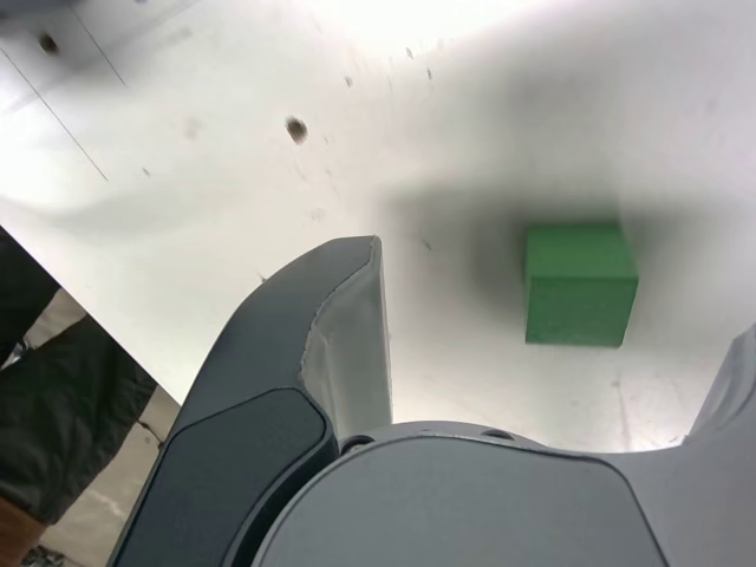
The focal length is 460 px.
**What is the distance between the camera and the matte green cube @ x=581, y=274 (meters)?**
0.182 meters

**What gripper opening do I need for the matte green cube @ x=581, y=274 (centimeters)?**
4.1 centimeters

